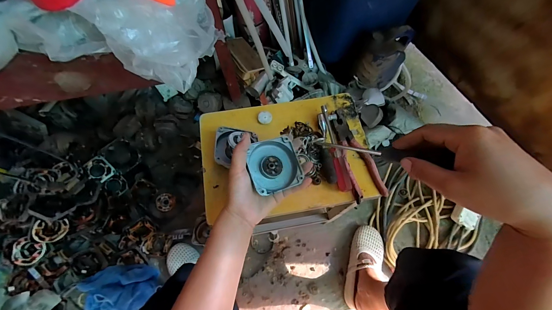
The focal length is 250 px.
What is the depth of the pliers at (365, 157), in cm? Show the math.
Edge pixels: (335, 111), (387, 195)
Actual size across the view ≈ 19.3 cm
Size in the image = √((387 - 335)² + (195 - 111)²) = 99 px
Distance from the camera = focal length · actual size / size in the image = 250 · 19.3 / 99 = 48.7 cm
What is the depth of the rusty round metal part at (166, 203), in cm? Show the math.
Edge pixels: (155, 202), (175, 202)
Actual size across the view ≈ 7.2 cm
Size in the image = 175 - 155 = 20 px
Distance from the camera = focal length · actual size / size in the image = 250 · 7.2 / 20 = 90.0 cm
